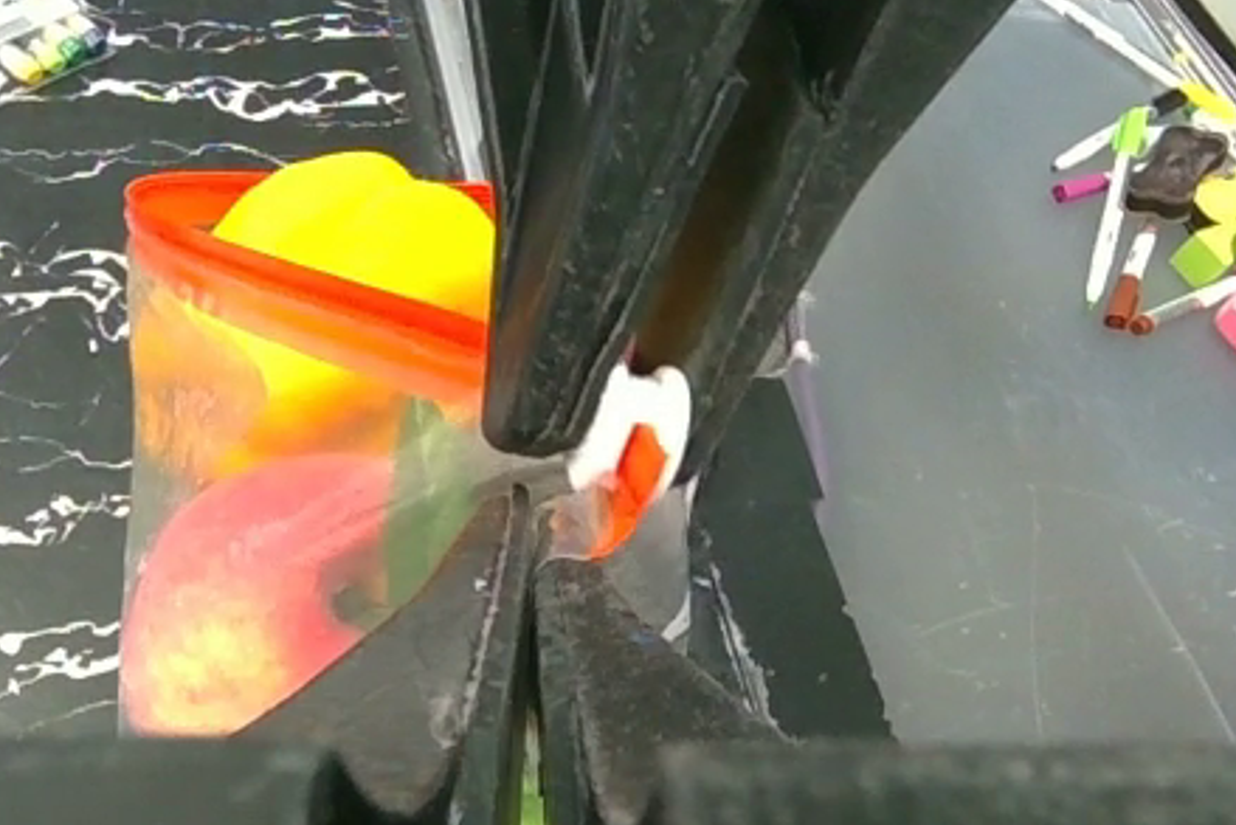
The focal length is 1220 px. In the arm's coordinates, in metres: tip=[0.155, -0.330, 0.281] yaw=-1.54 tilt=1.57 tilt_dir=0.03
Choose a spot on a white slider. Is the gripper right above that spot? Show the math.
White slider: at (618, 440)
Spot straight below the gripper: (530, 542)
Offset right in the image ~ 0.003 m
Offset up in the image ~ -0.002 m
Image right, in the arm's axes = (cos(yaw), sin(yaw)) = (cos(-1.54), sin(-1.54)) = (0.031, -1.000)
Image up, in the arm's axes = (-sin(yaw), cos(yaw)) = (1.000, 0.031)
Move = offset right * image right + offset up * image up = 0.003 * (0.031, -1.000) + (-0.002) * (1.000, 0.031) = (-0.002, -0.003) m
Goal = tip + move = (0.155, -0.330) + (-0.002, -0.003) = (0.153, -0.333) m
Length of the move = sqrt((-0.002)**2 + (-0.003)**2) = 0.004 m
Lined up (within 0.02 m)? 0.004 < 0.02, so yes
